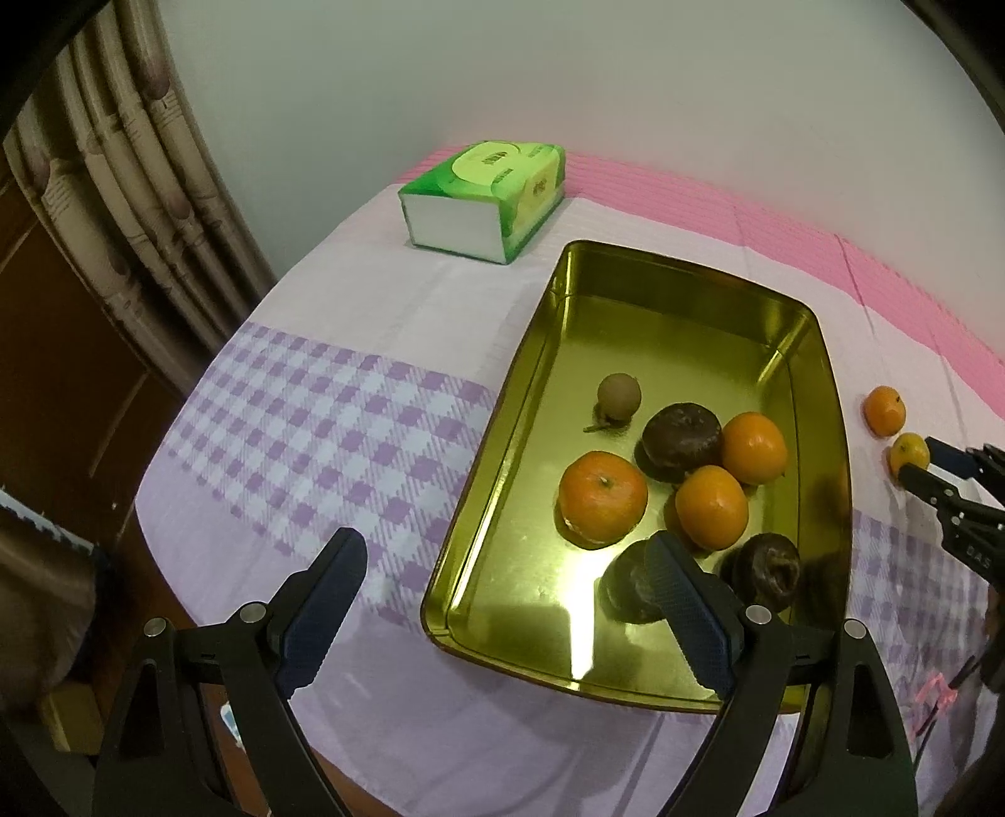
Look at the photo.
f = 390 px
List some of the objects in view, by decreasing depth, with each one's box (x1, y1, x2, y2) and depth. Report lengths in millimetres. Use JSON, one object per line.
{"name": "green tissue pack", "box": [399, 141, 565, 263], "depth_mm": 243}
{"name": "gold metal tray", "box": [422, 241, 851, 711], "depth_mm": 168}

